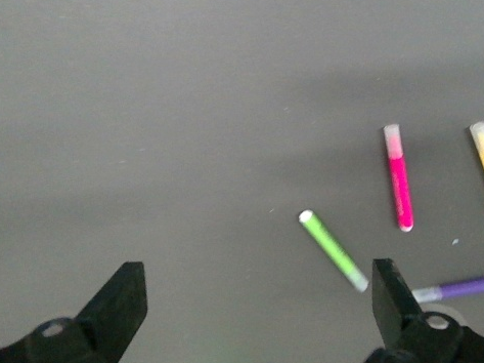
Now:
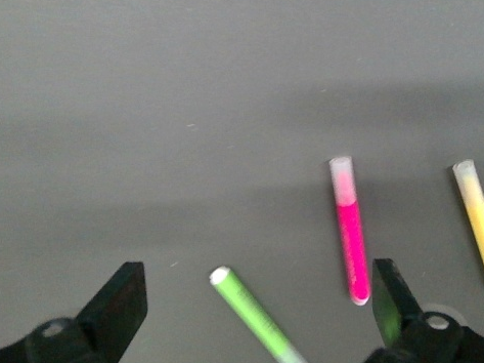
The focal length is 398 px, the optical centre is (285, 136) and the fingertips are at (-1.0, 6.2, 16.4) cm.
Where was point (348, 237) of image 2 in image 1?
[397, 182]
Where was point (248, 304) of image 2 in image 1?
[326, 235]
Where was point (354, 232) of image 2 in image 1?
[402, 178]
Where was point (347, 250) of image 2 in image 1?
[397, 192]
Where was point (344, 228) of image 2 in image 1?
[395, 175]
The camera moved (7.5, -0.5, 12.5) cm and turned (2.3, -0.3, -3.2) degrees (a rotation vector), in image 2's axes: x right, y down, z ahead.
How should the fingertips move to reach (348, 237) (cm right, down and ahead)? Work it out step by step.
In image 1: (397, 182)
Lens distortion: small
Without the rotation = (397, 182) rotated by (-2.3, 0.3, 3.2) degrees = (397, 205)
Disparity in x = 397 - 348 = 49 px
Pixels from centre = 397 - 285 = 112 px
Depth = (focal length × move right - pixels from centre × move ahead) / disparity = (398 × 7.5 - 112 × 12.5) / 49 = (2985 - 1400) / 49 = 1585 / 49 = 32.3 cm
Right of the camera = (x - centre x) × depth / focal length = (348 - 285) × 32.3 / 398 = 5.1 cm
Down from the camera = (y - centre y) × depth / focal length = (237 - 136) × 32.3 / 398 = 8.2 cm
Offset = (right, down, depth) - fingertips = (5.1, 8.2, 32.3) - (-1.0, 6.2, 16.4) = (6.1, 2.0, 15.9) cm
Between the fingers? no
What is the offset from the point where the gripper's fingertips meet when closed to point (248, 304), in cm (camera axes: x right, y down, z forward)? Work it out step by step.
In image 1: (326, 235)
Lens distortion: small
Without the rotation = (326, 235) rotated by (-2.3, 0.3, 3.2) degrees = (322, 254)
Disparity in x = 322 - 248 = 74 px
Pixels from centre = 322 - 285 = 37 px
Depth = (focal length × move right - pixels from centre × move ahead) / disparity = (398 × 7.5 - 37 × 12.5) / 74 = (2985 - 462.5) / 74 = 2522.5 / 74 = 34.1 cm
Right of the camera = (x - centre x) × depth / focal length = (248 - 285) × 34.1 / 398 = -3.2 cm
Down from the camera = (y - centre y) × depth / focal length = (304 - 136) × 34.1 / 398 = 14.4 cm
Offset = (right, down, depth) - fingertips = (-3.2, 14.4, 34.1) - (-1.0, 6.2, 16.4) = (-2.2, 8.2, 17.7) cm
Between the fingers? no
